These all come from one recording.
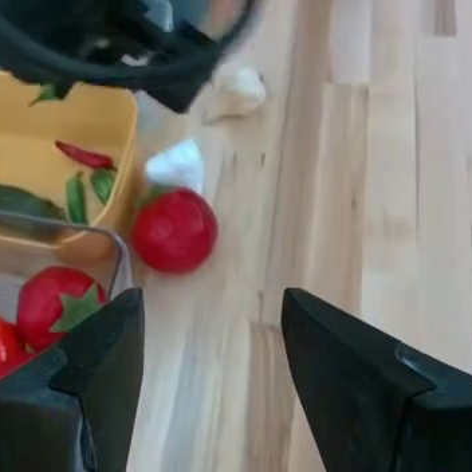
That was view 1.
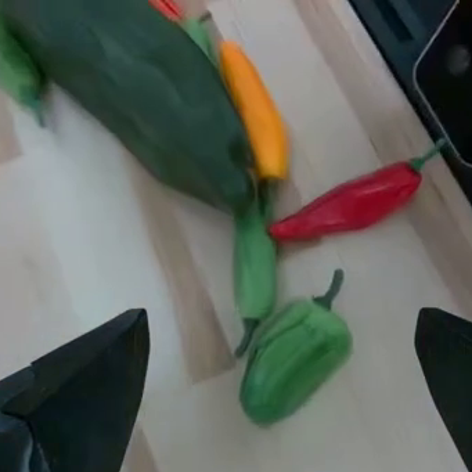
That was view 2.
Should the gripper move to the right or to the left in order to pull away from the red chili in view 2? left
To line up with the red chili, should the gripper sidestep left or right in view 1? left
